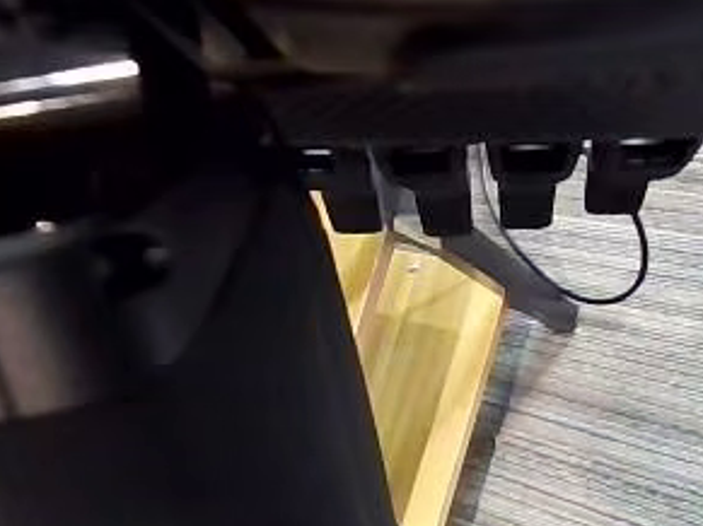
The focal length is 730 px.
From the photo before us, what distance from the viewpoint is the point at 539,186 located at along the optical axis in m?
0.11

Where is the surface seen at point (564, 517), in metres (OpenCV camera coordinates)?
(0.180, 0.217, 0.583)

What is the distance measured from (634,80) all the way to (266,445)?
41 millimetres

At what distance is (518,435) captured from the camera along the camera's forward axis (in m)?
0.63

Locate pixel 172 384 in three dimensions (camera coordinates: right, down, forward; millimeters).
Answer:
(-12, 8, 49)

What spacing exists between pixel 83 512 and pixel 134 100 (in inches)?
1.08

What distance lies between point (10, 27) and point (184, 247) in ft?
0.06

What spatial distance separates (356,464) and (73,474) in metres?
0.02

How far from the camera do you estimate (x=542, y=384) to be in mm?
626

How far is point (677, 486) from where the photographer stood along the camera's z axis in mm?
539

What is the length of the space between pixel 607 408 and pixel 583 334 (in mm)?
70

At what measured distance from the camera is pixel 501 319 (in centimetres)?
56.9

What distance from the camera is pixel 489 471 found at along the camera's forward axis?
2.075 feet

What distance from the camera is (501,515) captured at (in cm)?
61.5

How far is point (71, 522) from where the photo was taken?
4.6 cm

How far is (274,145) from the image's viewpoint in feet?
0.21

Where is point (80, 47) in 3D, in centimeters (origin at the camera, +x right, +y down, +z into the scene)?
(-1.8, -1.4, 5.3)
